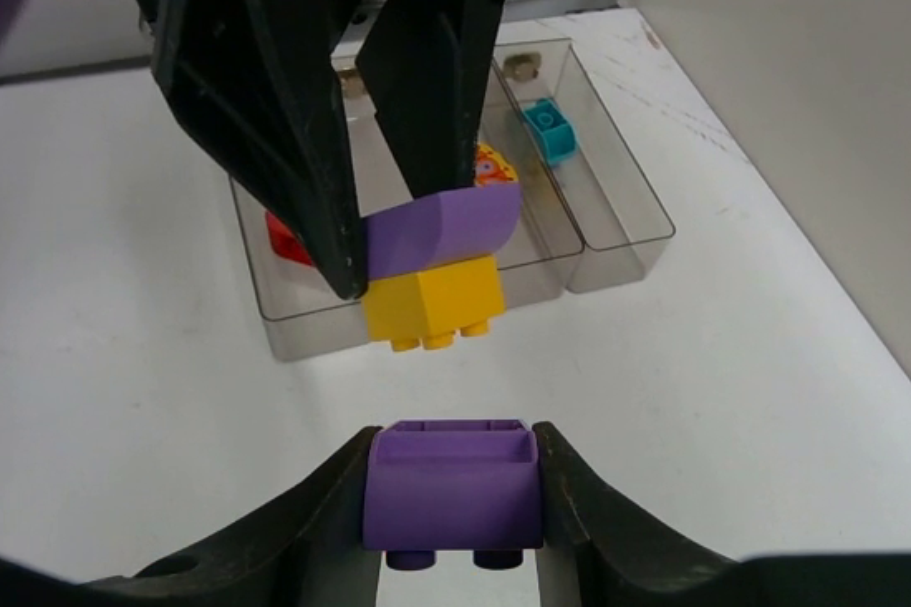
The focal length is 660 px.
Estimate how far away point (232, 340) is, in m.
0.472
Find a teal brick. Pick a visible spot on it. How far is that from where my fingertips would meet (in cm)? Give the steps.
Where the fingertips would meet: pixel (460, 439), depth: about 14.9 cm
Teal brick: pixel (549, 126), depth: about 56.7 cm
Ahead = object depth - fingertip depth = 56.7 - 14.9 = 41.8 cm
Right of the fingertips: about 6.2 cm
Down from the fingertips: about -21.7 cm
Total distance = sqrt(ahead^2 + right^2 + down^2) = sqrt(41.8^2 + 6.2^2 + (-21.7)^2) = 47.5 cm
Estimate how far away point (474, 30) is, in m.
0.186
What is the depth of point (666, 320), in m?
0.537
